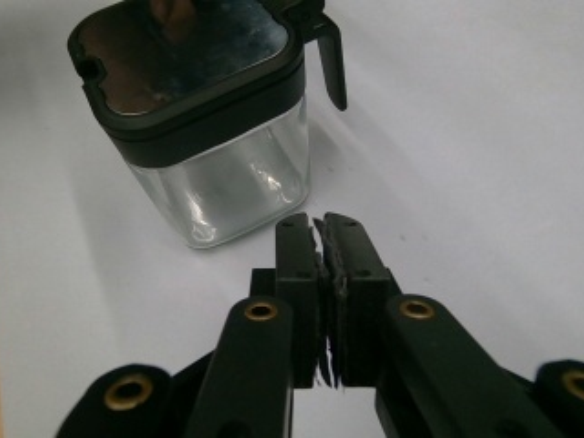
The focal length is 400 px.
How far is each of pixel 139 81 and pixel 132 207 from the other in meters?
0.100

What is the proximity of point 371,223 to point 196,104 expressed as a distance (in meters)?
0.106

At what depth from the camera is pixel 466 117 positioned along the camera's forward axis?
0.223 meters

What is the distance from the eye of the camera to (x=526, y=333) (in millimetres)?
161

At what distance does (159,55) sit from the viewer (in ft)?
0.428

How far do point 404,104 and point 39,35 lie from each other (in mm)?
279

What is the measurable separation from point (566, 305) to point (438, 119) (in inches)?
4.45

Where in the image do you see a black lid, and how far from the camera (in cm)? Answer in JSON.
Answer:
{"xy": [188, 62], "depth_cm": 12.8}

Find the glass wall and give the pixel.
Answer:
(225, 187)

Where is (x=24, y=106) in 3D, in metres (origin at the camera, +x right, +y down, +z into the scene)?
(-0.178, -0.075, 0.258)

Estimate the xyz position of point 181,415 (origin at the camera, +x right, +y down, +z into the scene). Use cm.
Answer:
(-1.6, 2.8, 5.5)

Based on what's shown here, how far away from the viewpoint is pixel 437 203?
0.196m

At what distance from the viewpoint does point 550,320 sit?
0.536 feet

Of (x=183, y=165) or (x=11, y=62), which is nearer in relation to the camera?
(x=183, y=165)

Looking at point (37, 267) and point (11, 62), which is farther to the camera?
point (11, 62)

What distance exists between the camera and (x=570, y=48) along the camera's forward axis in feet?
0.808

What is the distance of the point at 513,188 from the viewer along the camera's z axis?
19.7 cm

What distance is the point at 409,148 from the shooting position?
0.215 metres

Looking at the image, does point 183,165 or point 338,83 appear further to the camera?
point 338,83
